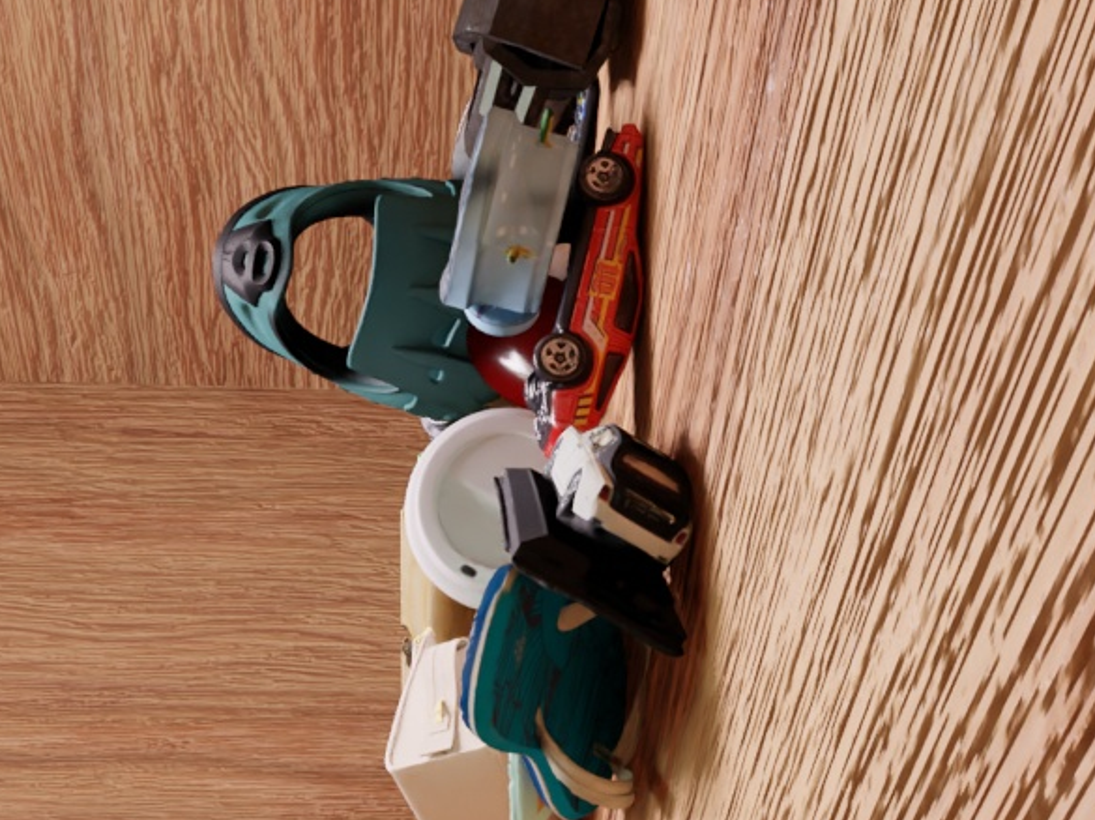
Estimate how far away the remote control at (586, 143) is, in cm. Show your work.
Edges: (580, 91), (573, 241)
True size parallel to the image plane ≈ 11.0 cm
Size in the image = √((580 - 573)² + (241 - 91)²) = 150 px
Focal length ≈ 1720 px
Distance from the camera = focal length × true size / size in the image = 1720 × 11.0 / 150 = 126.1 cm
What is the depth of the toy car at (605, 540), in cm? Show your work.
Edges: (616, 425), (616, 626)
True size parallel to the image plane ≈ 9.7 cm
Size in the image = 626 - 425 = 201 px
Distance from the camera = focal length × true size / size in the image = 1720 × 9.7 / 201 = 83.0 cm
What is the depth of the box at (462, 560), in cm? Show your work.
Edges: (512, 407), (408, 679)
True size parallel to the image plane ≈ 23.2 cm
Size in the image = √((512 - 408)² + (679 - 407)²) = 291 px
Distance from the camera = focal length × true size / size in the image = 1720 × 23.2 / 291 = 137.1 cm
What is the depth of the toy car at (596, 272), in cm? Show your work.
Edges: (640, 129), (549, 453)
True size parallel to the image plane ≈ 19.3 cm
Size in the image = √((640 - 549)² + (453 - 129)²) = 337 px
Distance from the camera = focal length × true size / size in the image = 1720 × 19.3 / 337 = 98.5 cm
